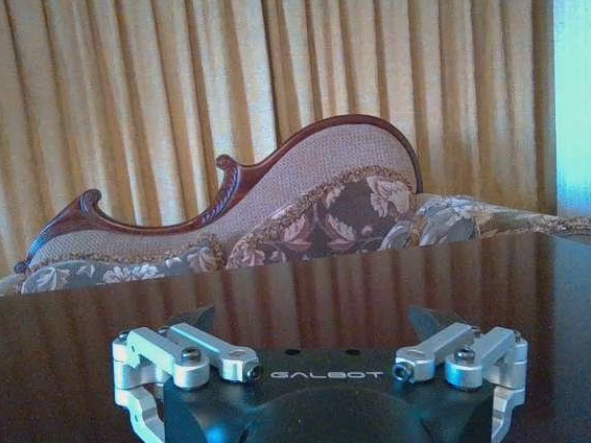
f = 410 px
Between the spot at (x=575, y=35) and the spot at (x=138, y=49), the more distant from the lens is the spot at (x=138, y=49).
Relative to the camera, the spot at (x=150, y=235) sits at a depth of 1.66 m.
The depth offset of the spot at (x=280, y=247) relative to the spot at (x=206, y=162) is -0.75 m.
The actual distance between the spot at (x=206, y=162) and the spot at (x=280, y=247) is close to 0.95 m.
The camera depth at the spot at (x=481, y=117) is 2.30 m.
